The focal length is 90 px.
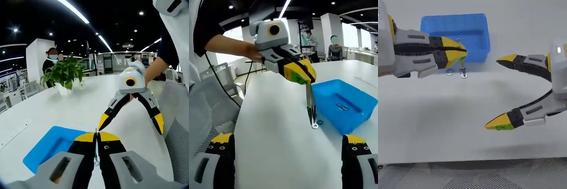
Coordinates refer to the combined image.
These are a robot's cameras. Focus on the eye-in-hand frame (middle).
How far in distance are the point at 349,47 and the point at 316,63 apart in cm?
499.3

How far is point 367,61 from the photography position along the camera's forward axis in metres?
2.08

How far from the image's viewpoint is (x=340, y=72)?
49.5 cm

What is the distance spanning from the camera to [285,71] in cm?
15.3

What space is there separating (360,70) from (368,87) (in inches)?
11.86

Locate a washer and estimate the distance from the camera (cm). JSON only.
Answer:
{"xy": [315, 126], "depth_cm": 19.6}

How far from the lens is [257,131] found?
211 millimetres

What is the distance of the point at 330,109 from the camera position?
18.5 cm

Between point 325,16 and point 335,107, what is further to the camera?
point 325,16

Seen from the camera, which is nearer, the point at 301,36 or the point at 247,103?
the point at 247,103

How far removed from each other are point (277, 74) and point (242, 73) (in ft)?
13.47

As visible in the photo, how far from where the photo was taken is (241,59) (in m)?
3.89

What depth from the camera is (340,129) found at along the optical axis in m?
0.16

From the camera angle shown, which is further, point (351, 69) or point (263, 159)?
point (351, 69)

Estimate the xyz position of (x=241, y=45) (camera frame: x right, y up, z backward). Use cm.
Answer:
(-12.5, 14.4, -23.3)

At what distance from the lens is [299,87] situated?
39.3 cm

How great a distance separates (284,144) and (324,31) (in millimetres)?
4749

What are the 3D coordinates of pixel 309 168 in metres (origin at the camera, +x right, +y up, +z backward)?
(0.040, -0.121, -0.115)
